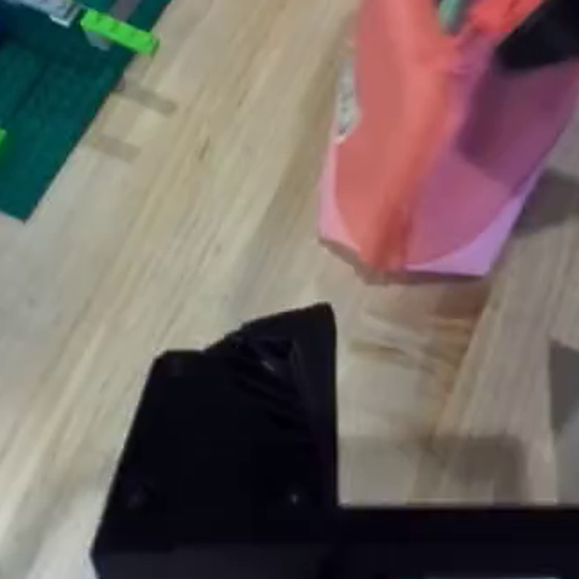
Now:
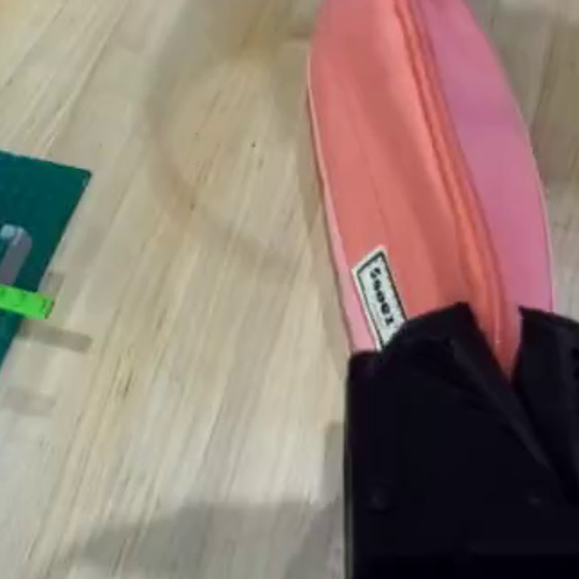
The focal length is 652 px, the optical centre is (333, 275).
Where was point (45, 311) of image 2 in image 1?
[151, 48]
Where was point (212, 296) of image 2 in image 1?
[289, 87]
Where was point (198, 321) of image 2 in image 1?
[273, 106]
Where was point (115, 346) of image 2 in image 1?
[198, 114]
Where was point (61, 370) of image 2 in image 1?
[148, 127]
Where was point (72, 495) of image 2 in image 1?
[146, 228]
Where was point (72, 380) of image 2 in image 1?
[157, 136]
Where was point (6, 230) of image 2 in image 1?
out of view
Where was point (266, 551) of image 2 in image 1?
[305, 300]
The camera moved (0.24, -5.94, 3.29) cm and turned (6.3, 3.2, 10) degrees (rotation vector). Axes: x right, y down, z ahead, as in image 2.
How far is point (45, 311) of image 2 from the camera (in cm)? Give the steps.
Match in image 1: (151, 48)
Lens distortion: small
Without the rotation = (151, 48) rotated by (-6.3, -3.2, -10) degrees = (87, 159)
Parallax in y = 159 - 311 = -152 px
Pixels from centre = 159 - 275 = -116 px
Depth = (focal length * move down - pixels from centre * move ahead) / parallax = (652 * (-5.94) - (-116) * 3.29) / (-152) = (-3872.88 - (-381.64)) / (-152) = -3491.24 / (-152) = 23.0 cm
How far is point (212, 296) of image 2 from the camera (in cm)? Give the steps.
Match in image 1: (289, 87)
Lens distortion: small
Without the rotation = (289, 87) rotated by (-6.3, -3.2, -10) degrees = (229, 175)
Parallax in y = 175 - 296 = -121 px
Pixels from centre = 175 - 275 = -100 px
Depth = (focal length * move down - pixels from centre * move ahead) / parallax = (652 * (-5.94) - (-100) * 3.29) / (-121) = (-3872.88 - (-329)) / (-121) = -3543.88 / (-121) = 29.3 cm
